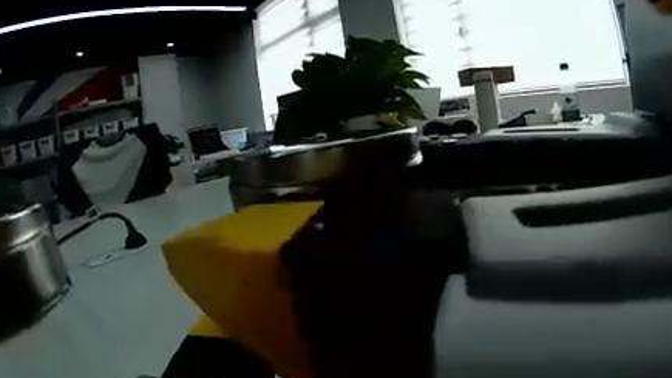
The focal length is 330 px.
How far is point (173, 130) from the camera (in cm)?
441.1
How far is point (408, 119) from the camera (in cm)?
97.1
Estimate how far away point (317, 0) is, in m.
3.21
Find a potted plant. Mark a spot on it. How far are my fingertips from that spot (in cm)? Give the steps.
Where the fingertips would meet: at (354, 290), depth ~ 12.4 cm
Potted plant: at (354, 93), depth ~ 87.5 cm
Forward = object depth - fingertip depth = 87.5 - 12.4 = 75.1 cm
Right of the fingertips ~ -1.4 cm
Down from the fingertips ~ -24.6 cm
Total distance = sqrt(forward**2 + right**2 + down**2) = sqrt(75.1**2 + (-1.4)**2 + (-24.6)**2) = 79.0 cm
